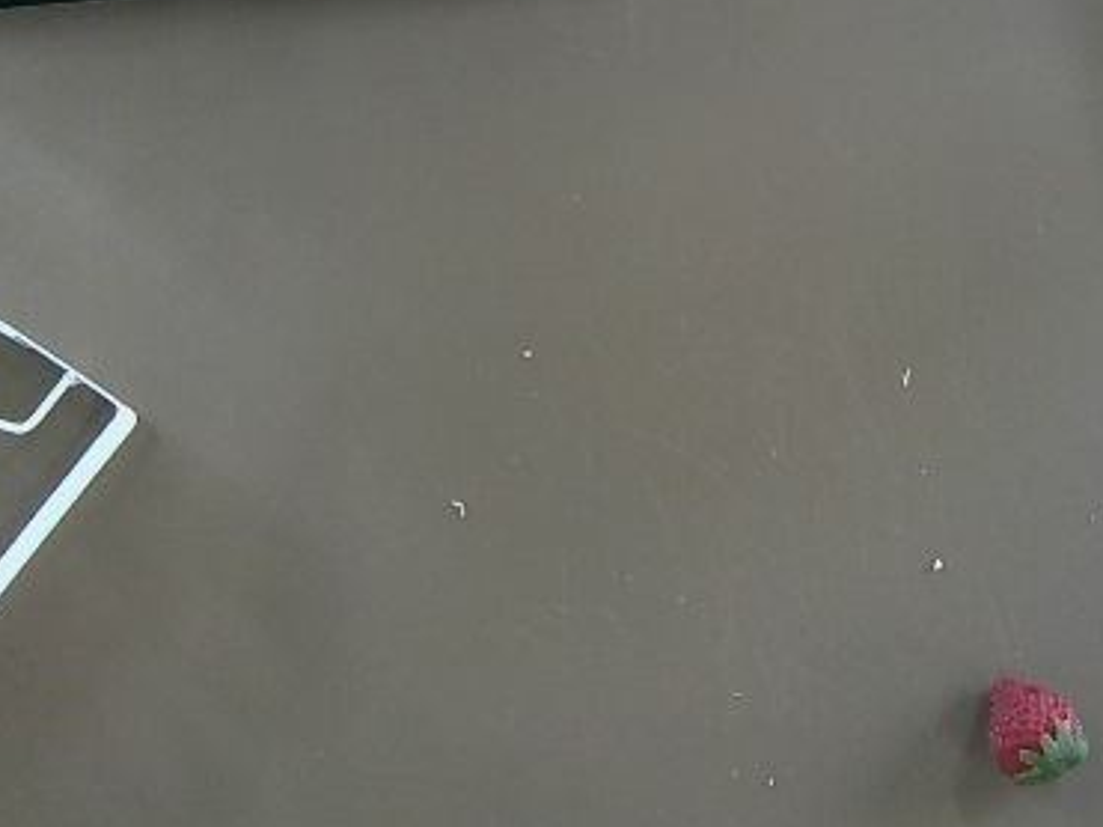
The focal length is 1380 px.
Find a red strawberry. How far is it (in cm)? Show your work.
Position in the image: (1039, 742)
Edges: (1039, 685), (1039, 783)
Span in pixels = 783 - 685 = 98 px
Real span ~ 3.1 cm
Depth = focal length * real span / span in pixels = 1380 * 3.1 / 98 = 43.7 cm
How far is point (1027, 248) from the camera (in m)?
0.56
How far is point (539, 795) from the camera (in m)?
0.48
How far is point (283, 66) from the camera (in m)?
0.58
